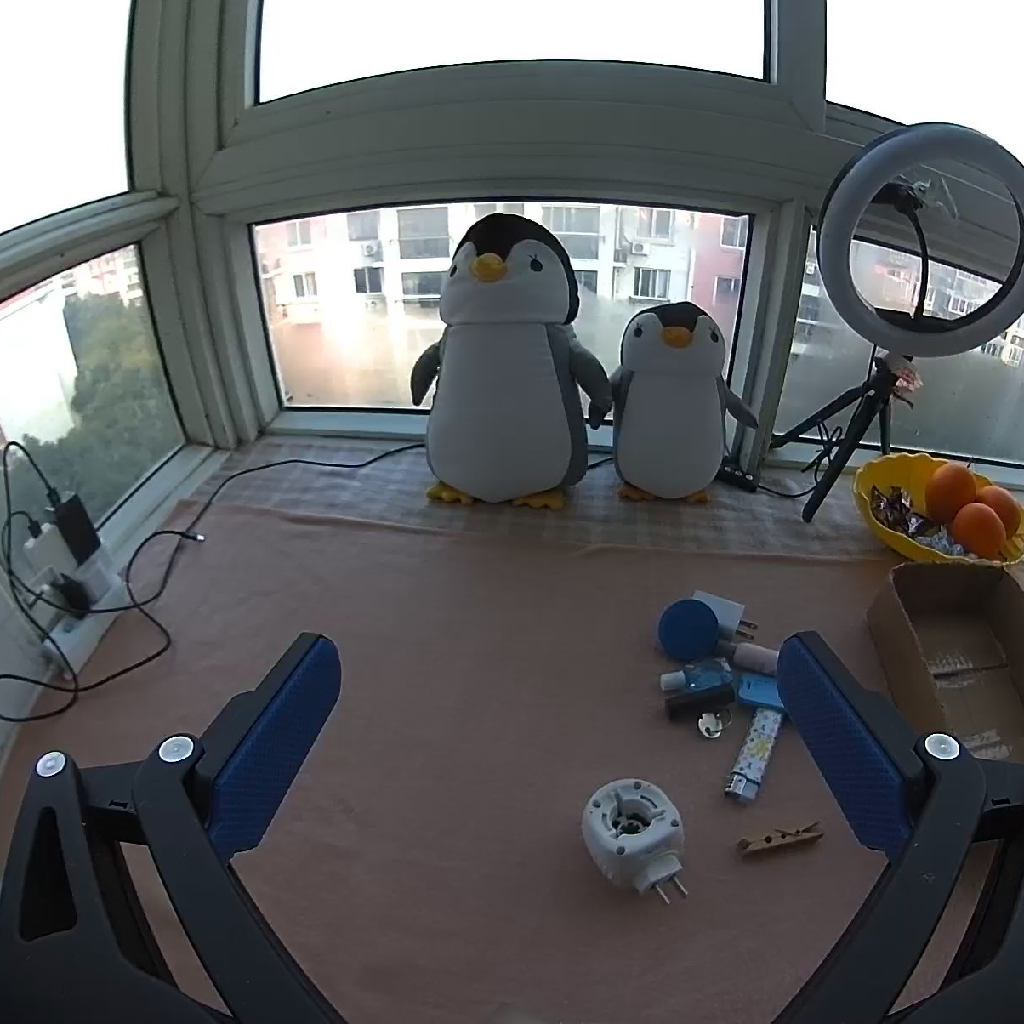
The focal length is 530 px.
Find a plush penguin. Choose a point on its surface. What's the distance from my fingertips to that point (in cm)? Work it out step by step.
Where the fingertips would meet: at (558, 620), depth ≈ 13.1 cm
Plush penguin: at (505, 423), depth ≈ 52.2 cm
Ahead = object depth − fingertip depth = 52.2 − 13.1 = 39.1 cm
Right of the fingertips ≈ -5.3 cm
Down from the fingertips ≈ -9.6 cm
Total distance = √(ahead² + right² + down²) = √(39.1² + (-5.3)² + (-9.6)²) = 40.6 cm
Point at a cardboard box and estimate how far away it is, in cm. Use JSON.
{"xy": [973, 664], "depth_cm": 35.7}
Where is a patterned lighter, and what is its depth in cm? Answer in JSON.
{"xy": [746, 776], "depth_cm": 30.1}
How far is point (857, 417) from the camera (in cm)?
51.4
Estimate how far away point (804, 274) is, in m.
0.495
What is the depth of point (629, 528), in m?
0.541
